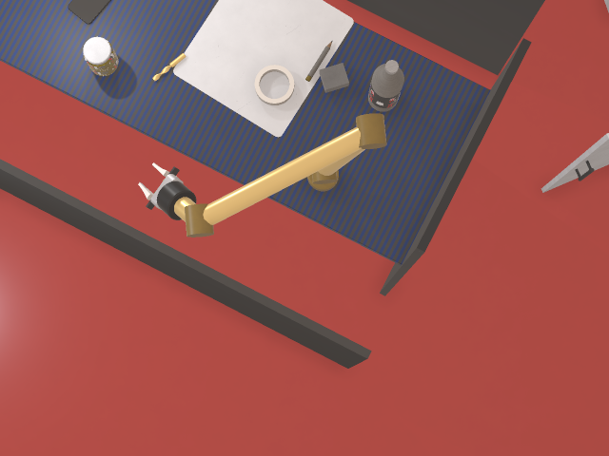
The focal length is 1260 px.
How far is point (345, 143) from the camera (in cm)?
266.1
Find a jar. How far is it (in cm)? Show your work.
Location: (100, 56)
Edges: (87, 62), (113, 50)
Apparent span = √((113 - 87)² + (62 - 50)²) = 29 px
Real span ≈ 6.9 cm
Depth = focal length · real span / apparent span = 1260 · 6.9 / 29 = 299.8 cm
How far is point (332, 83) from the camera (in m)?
3.164
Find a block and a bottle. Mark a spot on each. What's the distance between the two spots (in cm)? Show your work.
Block: pixel (334, 77), depth ≈ 316.6 cm
Bottle: pixel (385, 86), depth ≈ 298.2 cm
Gap across the image ≈ 12.5 cm
Depth gap = 316.6 - 298.2 = 18.4 cm
Total distance = √(gap across the image² + depth gap²) = √(12.5² + 18.4²) = 22.2 cm
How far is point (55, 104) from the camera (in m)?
3.980
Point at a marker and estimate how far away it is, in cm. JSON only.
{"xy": [319, 62], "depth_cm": 319.2}
